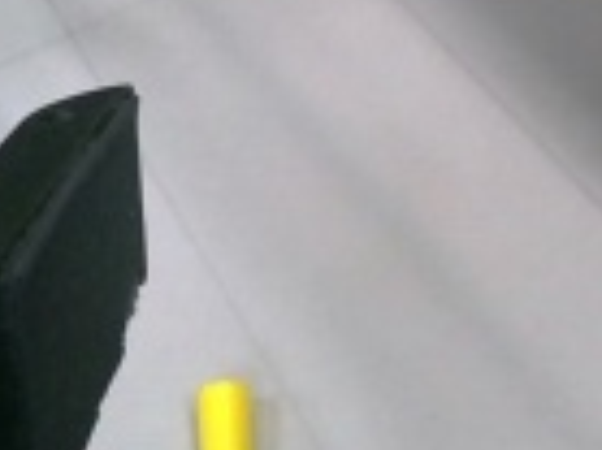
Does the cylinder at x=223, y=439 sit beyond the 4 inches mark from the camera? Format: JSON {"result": true}
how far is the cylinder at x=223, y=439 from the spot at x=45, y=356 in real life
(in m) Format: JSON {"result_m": 0.136}
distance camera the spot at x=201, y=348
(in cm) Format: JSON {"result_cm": 23.1}
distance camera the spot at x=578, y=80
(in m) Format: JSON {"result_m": 0.261}
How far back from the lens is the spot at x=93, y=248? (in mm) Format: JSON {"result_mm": 84}
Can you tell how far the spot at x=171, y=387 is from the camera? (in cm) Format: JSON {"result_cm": 22.7}
